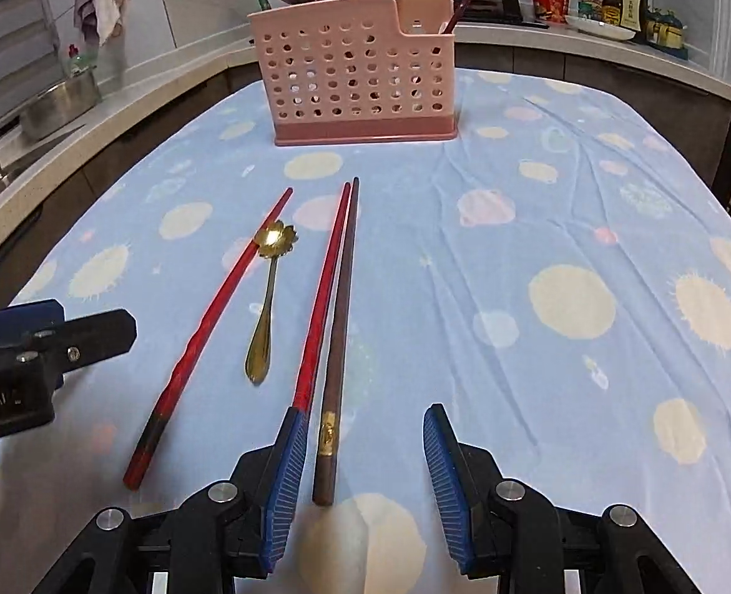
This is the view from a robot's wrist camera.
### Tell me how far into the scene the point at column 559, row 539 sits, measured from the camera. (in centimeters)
The camera is 5.8 cm from the point at column 559, row 539.

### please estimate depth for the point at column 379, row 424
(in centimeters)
I'd estimate 15.4 cm.

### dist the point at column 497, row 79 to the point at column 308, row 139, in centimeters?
Roughly 32.0 cm.

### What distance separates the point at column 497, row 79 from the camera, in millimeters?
It's roughly 481 mm from the lens.

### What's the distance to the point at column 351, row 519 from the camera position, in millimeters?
It's roughly 126 mm from the lens.

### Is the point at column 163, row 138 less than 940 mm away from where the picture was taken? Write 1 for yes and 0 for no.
1

